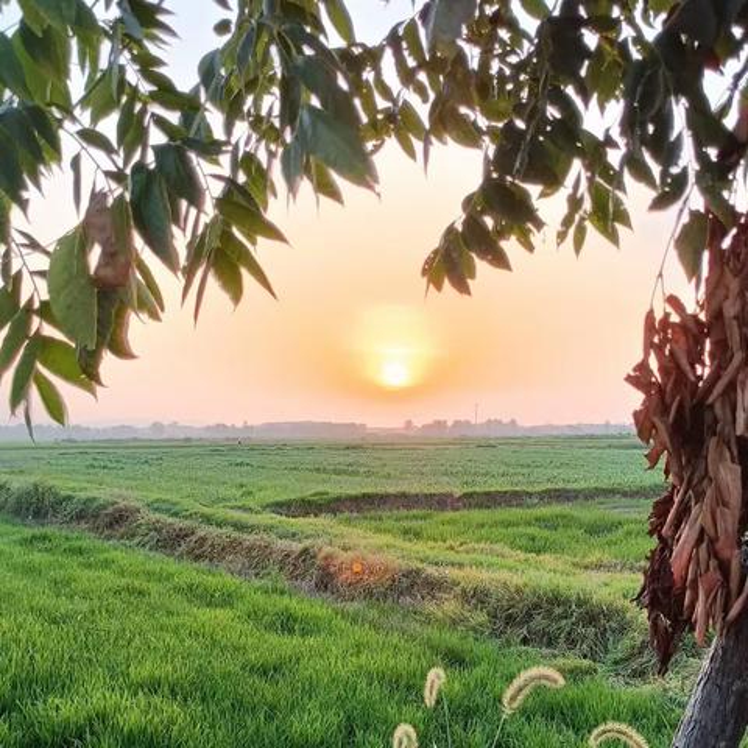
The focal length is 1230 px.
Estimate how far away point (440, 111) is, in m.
1.640
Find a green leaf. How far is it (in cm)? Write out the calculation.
Position in the image: (74, 289)
Edge pixels: (67, 234), (80, 345)
Span in the image = sqrt((80 - 67)^2 + (345 - 234)^2) = 112 px
Physical span: about 10.0 cm
Distance = focal length * physical span / span in the image = 1230 * 10.0 / 112 = 109.8 cm
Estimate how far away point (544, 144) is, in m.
1.487
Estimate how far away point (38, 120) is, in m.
1.204
